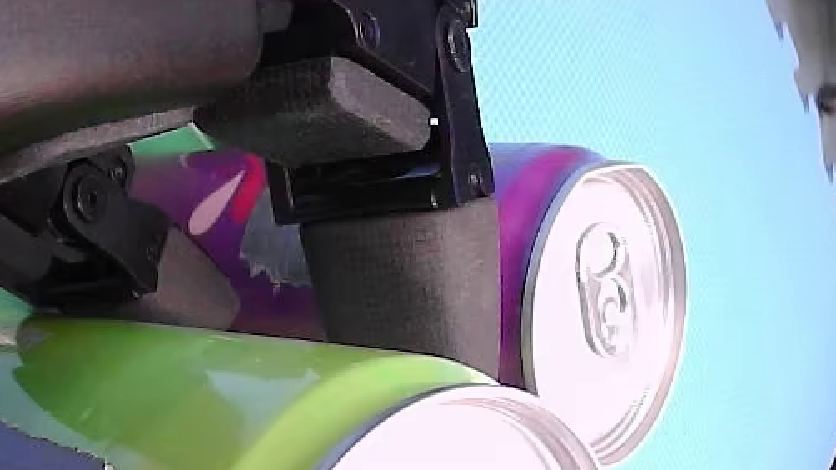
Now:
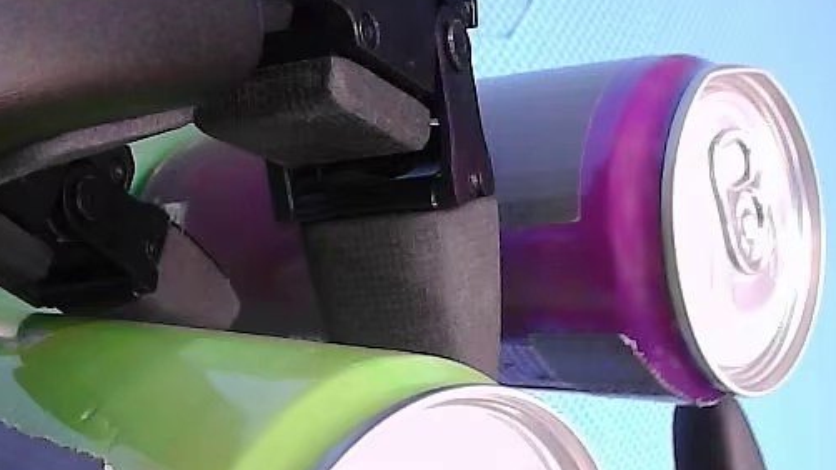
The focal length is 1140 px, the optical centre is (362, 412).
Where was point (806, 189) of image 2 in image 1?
[675, 273]
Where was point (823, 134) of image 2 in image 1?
[727, 165]
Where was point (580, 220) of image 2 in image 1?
hidden
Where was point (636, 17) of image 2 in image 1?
[546, 49]
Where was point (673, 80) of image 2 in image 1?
[555, 173]
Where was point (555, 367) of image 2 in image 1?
hidden
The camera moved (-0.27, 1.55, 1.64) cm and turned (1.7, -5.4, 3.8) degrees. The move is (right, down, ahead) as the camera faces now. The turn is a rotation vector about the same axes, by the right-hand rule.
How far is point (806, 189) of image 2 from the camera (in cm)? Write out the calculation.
Same point in image 1: (675, 273)
Lens distortion: too large to triangulate
Estimated depth: about 18.6 cm
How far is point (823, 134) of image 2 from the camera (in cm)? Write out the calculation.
Same point in image 1: (727, 165)
Lens distortion: too large to triangulate
Estimated depth: about 49.8 cm
